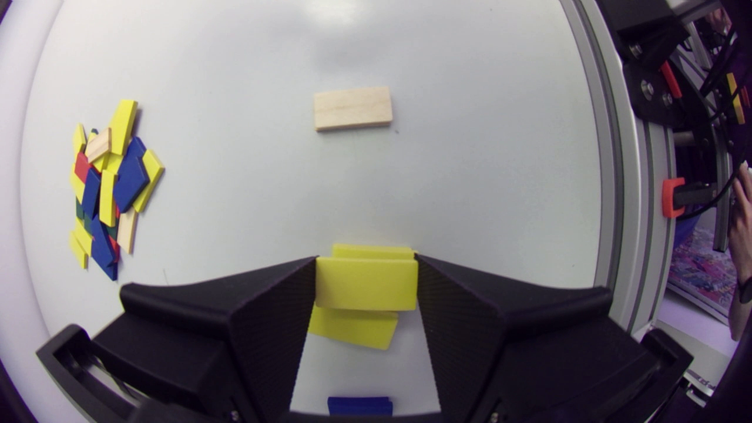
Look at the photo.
What's the 3D distance the yellow brick at pixel column 366, row 284 to the wooden brick at pixel column 353, row 107?
(A) 90 mm
(B) 45 mm
Answer:
A
How much does the wooden brick at pixel column 353, row 107 measure along its longest side?
(A) 23 mm
(B) 14 mm
(C) 40 mm
Answer:
C
How far does the yellow brick at pixel column 366, row 284 lie from the point of view of this shot?
(A) 84 mm
(B) 54 mm
(C) 132 mm
Answer:
C
What is the depth value of the wooden brick at pixel column 353, row 107?
(A) 45 mm
(B) 131 mm
(C) 77 mm
(D) 222 mm
Answer:
B
